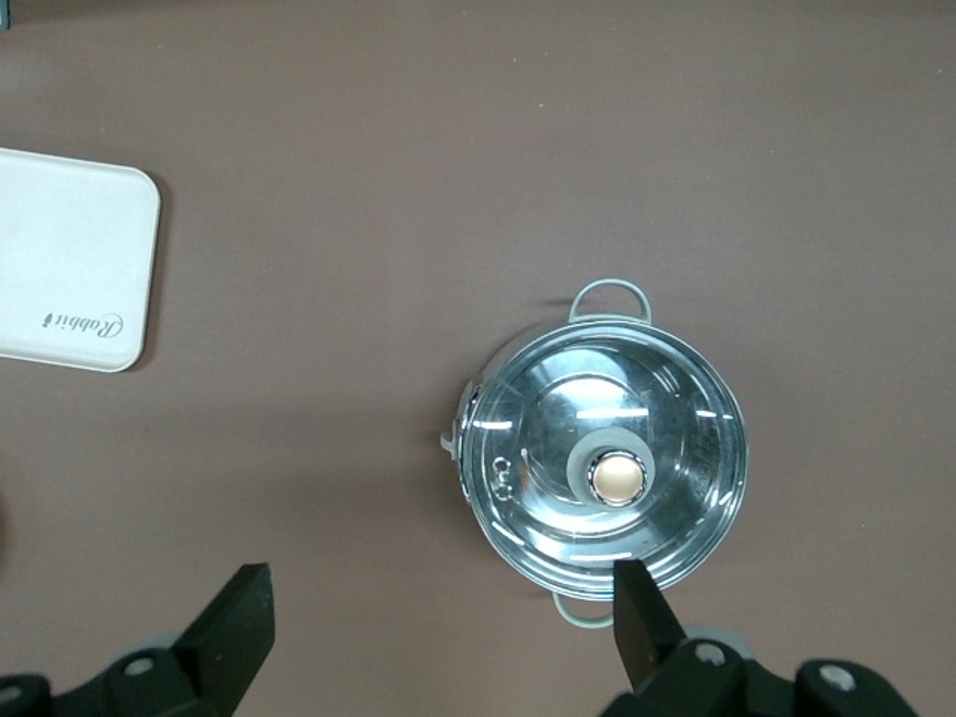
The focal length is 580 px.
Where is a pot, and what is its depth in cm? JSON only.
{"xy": [605, 471], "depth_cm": 44.2}
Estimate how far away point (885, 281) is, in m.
0.606
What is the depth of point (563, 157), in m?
0.606
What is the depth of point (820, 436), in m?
0.617
